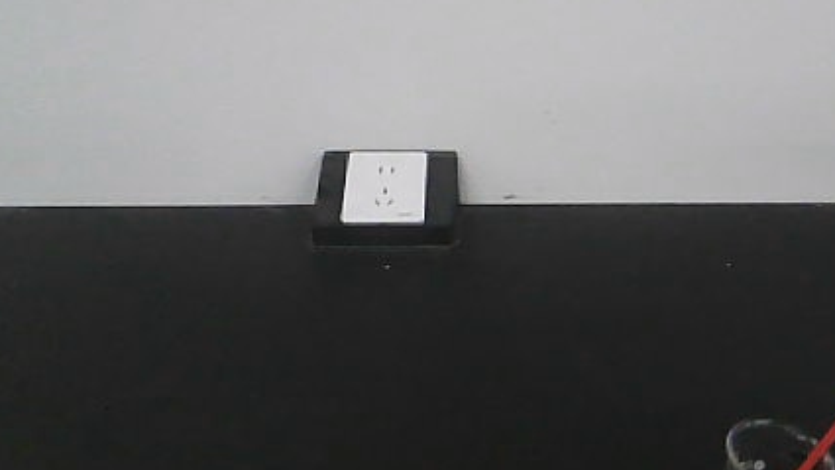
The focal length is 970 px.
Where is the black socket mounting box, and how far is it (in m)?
(443, 227), 1.017 m
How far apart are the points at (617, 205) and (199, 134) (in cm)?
46.9
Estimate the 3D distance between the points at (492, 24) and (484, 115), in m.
0.103
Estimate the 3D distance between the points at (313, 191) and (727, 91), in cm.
47.1
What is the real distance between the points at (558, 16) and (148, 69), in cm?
44.1
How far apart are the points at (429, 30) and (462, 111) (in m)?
0.096
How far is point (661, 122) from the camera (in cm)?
105.9
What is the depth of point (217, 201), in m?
1.092
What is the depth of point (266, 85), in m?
1.032
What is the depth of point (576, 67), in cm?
103.3
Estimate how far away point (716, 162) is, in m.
1.079
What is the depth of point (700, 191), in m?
1.094
